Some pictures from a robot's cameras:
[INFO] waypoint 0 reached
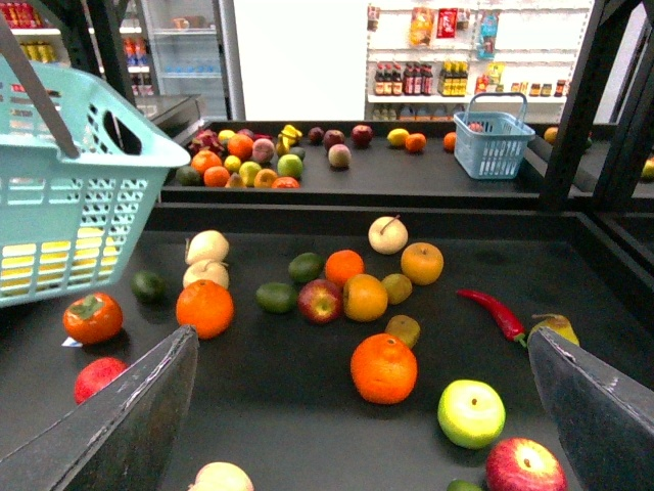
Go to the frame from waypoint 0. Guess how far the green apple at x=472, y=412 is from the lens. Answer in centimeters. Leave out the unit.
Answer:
51.3
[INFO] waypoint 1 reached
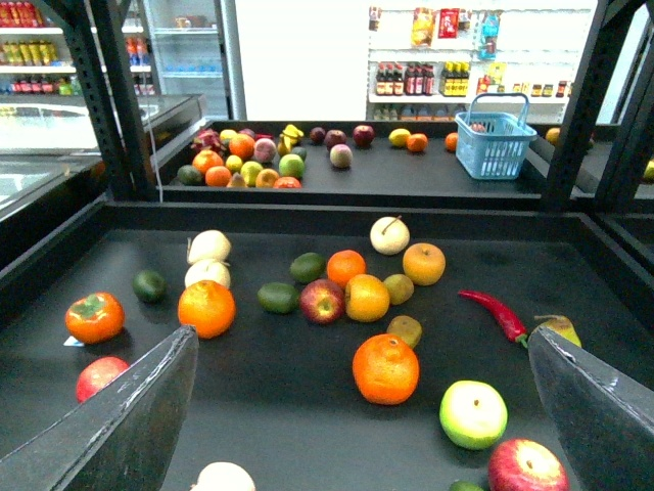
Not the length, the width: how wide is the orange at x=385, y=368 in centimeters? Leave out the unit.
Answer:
9.7
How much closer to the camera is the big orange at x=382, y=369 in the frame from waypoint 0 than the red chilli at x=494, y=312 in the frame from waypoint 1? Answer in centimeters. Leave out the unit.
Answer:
19.1
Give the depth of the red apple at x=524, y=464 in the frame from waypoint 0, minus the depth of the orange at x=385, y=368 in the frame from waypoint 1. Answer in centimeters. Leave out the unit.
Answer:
-10.8
